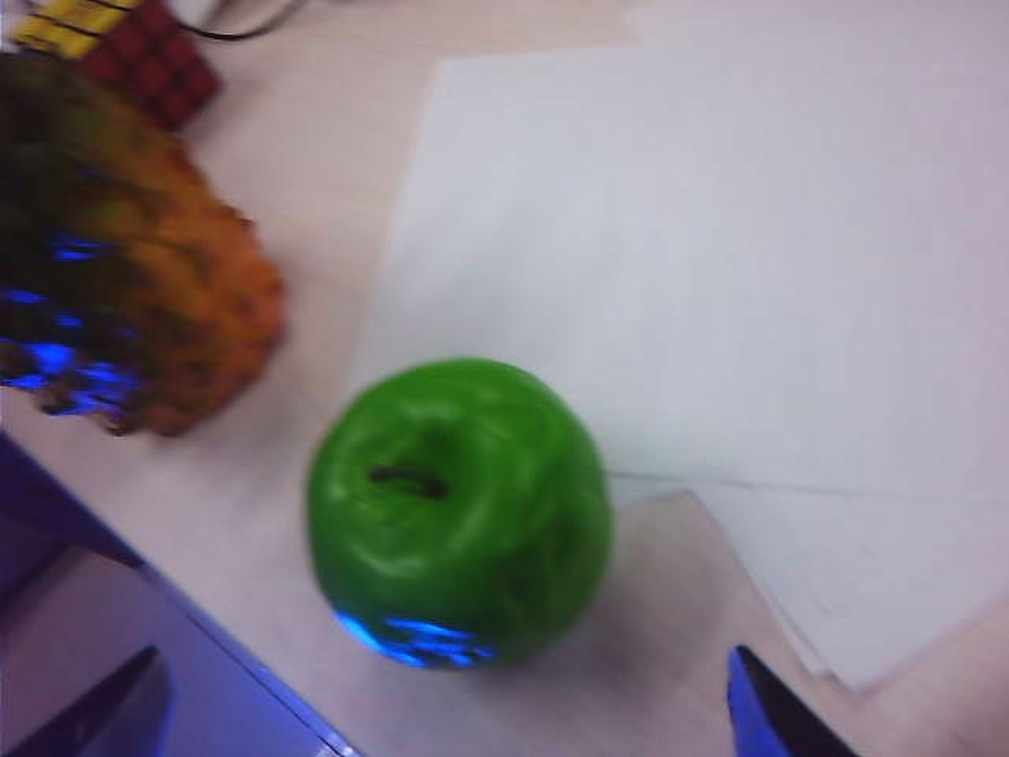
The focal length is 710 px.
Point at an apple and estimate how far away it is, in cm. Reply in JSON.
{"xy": [457, 507], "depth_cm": 16.5}
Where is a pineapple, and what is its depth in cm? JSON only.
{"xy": [142, 302], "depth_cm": 21.5}
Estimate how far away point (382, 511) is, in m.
0.168
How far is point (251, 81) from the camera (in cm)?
38.9
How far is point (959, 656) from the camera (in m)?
0.184
